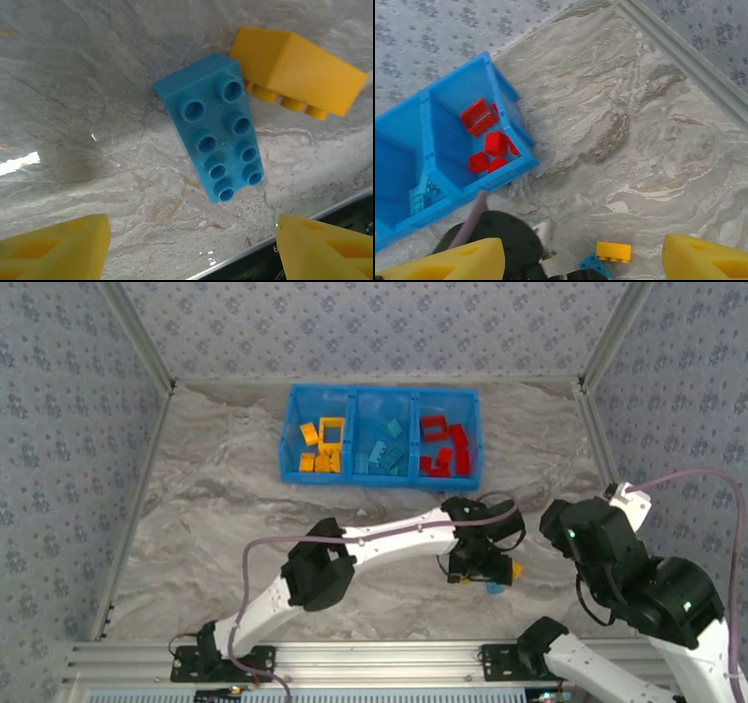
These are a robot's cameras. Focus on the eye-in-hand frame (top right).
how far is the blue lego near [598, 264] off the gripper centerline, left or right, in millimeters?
25 millimeters right, more or less.
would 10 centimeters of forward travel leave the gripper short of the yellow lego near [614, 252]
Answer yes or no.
yes
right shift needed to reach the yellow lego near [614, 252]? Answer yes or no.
yes
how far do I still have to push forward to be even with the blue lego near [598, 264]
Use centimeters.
Around 18.3 centimeters forward.
